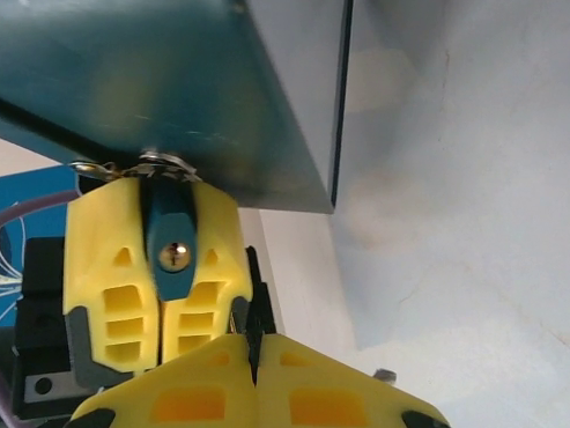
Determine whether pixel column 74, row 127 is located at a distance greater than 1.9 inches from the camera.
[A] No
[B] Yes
B
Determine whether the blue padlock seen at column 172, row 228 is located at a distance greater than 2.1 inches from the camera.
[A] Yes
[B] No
A
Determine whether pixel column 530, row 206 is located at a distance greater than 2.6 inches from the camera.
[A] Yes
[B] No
A
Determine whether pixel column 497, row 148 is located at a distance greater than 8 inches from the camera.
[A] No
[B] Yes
A
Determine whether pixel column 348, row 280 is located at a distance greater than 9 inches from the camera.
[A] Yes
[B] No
A
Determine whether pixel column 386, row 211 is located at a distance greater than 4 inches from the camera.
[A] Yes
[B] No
A
